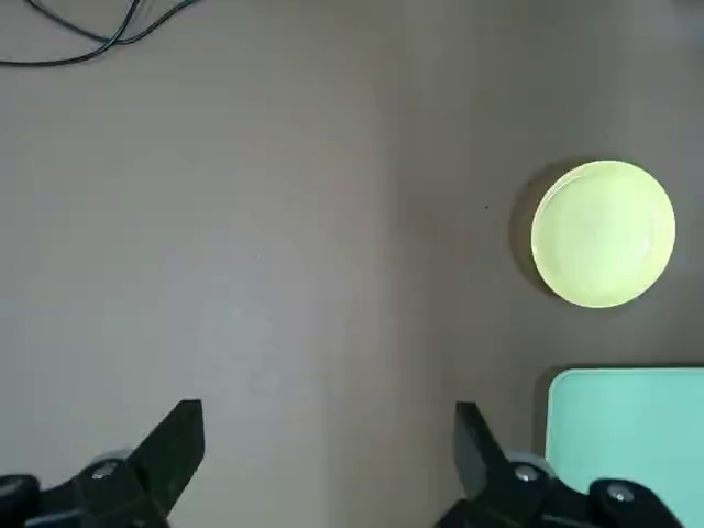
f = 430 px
Can you tell how far the spot at x=220, y=332 is from the camera?
Depth: 556 mm.

what is distance of the spot at x=310, y=480 to the camera
Approximately 582 mm.

What's the distance from my viewpoint to the spot at x=662, y=325?
569 mm.

What depth would a depth sensor at the camera report for the spot at x=144, y=17?
Its depth is about 512 mm.

In three-dimensional space, how far apart are the spot at x=662, y=325 and the spot at x=310, y=480?
That's roughly 521 mm.

Would the spot at x=562, y=187 be farther from the viewpoint than the spot at x=606, y=503?
yes

How far off is the spot at x=26, y=180 from whoever took this picture?
Depth: 530 mm.

how far away is the spot at x=144, y=17 from the spot at x=26, y=180
The distance is about 251 mm.

